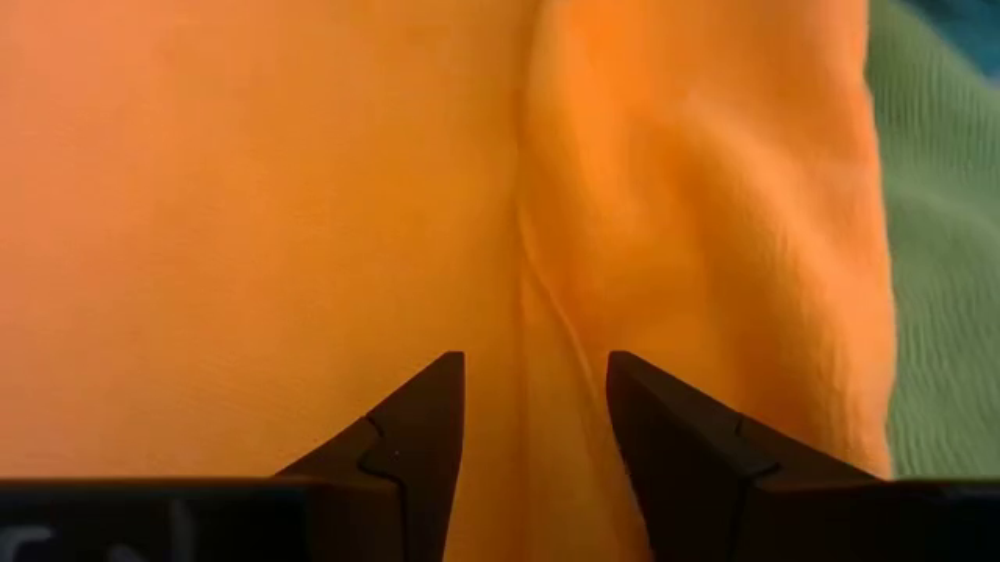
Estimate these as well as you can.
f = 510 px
Seen from the wrist camera, is moving the orange towel at (335, 188) toward the green towel at (935, 96) a move to the right or to the left?
Answer: Right
Vertical direction only, in the image: which way is the green towel at (935, 96) from the orange towel at (335, 188), up or down?
Answer: Up
